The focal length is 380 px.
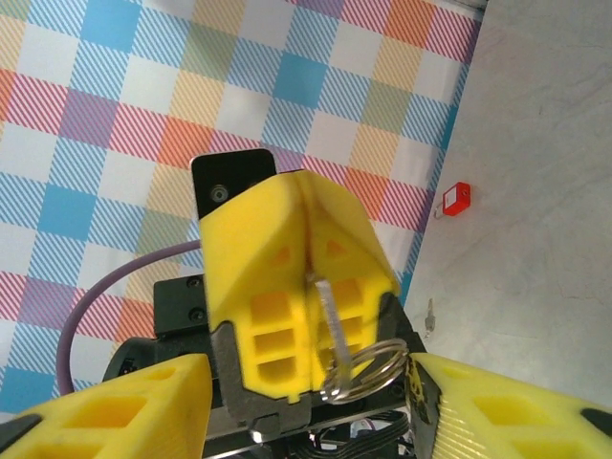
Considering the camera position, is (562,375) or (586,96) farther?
(586,96)

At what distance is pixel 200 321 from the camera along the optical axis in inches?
5.67

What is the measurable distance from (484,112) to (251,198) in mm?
623

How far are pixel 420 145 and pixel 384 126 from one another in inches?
3.24

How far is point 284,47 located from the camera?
70.4cm

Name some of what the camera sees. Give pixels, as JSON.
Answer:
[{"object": "key ring", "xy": [372, 365]}]

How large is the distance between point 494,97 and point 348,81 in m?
0.267

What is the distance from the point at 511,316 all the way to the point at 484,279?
7.3cm

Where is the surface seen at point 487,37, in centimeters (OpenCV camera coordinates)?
(32.7, -33.9, 65.4)

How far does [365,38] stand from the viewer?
0.722m

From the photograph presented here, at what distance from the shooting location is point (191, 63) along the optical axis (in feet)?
2.253

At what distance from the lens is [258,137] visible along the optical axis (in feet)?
2.337

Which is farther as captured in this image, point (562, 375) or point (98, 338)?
point (98, 338)

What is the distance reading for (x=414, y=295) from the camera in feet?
2.224

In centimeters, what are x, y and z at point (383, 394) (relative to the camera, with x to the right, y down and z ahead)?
(2.9, 5.7, 13.1)

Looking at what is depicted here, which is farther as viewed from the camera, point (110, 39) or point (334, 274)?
point (110, 39)

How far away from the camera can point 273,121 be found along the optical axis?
28.09 inches

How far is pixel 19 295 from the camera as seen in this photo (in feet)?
2.267
